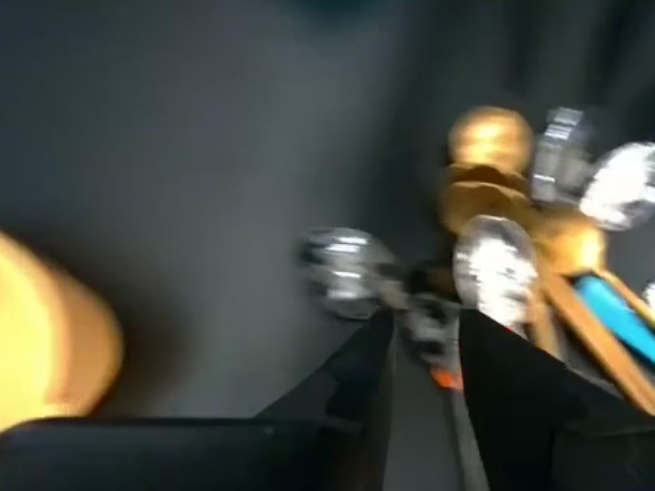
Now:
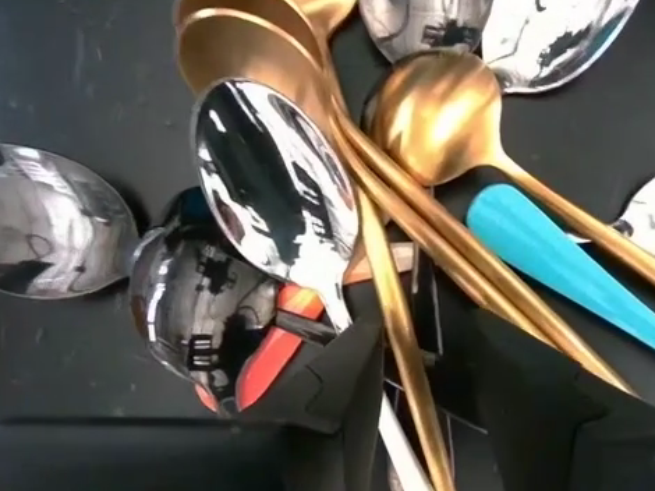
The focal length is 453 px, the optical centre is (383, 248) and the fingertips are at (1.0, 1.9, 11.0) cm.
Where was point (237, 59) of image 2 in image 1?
[488, 205]
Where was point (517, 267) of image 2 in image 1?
[606, 326]
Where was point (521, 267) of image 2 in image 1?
[607, 326]
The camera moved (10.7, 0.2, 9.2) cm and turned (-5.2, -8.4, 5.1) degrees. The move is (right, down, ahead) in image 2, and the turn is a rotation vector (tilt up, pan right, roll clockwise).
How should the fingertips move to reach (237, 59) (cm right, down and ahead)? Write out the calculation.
In image 1: (488, 205)
Lens distortion: small
Without the rotation = (488, 205) rotated by (5.2, 8.4, -5.1) degrees = (557, 147)
Disparity in x = 557 - 237 = 320 px
Pixels from centre = 557 - 383 = 174 px
Depth = (focal length * move right - pixels from centre * move ahead) / disparity = (453 * 10.7 - 174 * 9.2) / 320 = (4847.1 - 1600.8) / 320 = 3246.3 / 320 = 10.1 cm
Right of the camera = (x - centre x) * depth / focal length = (237 - 383) * 10.1 / 453 = -3.3 cm
Down from the camera = (y - centre y) * depth / focal length = (59 - 248) * 10.1 / 453 = -4.2 cm
Offset = (right, down, depth) - fingertips = (-3.3, -4.2, 10.1) - (1.0, 1.9, 11.0) = (-4.3, -6.1, -0.9) cm
Between the fingers? no
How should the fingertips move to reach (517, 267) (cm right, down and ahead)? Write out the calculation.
In image 1: (606, 326)
Lens distortion: small
Without the rotation = (606, 326) rotated by (5.2, 8.4, -5.1) degrees = (698, 265)
Disparity in x = 698 - 517 = 181 px
Pixels from centre = 698 - 383 = 315 px
Depth = (focal length * move right - pixels from centre * move ahead) / disparity = (453 * 10.7 - 315 * 9.2) / 181 = (4847.1 - 2898) / 181 = 1949.1 / 181 = 10.8 cm
Right of the camera = (x - centre x) * depth / focal length = (517 - 383) * 10.8 / 453 = 3.2 cm
Down from the camera = (y - centre y) * depth / focal length = (267 - 248) * 10.8 / 453 = 0.5 cm
Offset = (right, down, depth) - fingertips = (3.2, 0.5, 10.8) - (1.0, 1.9, 11.0) = (2.2, -1.4, -0.2) cm
Between the fingers? maybe
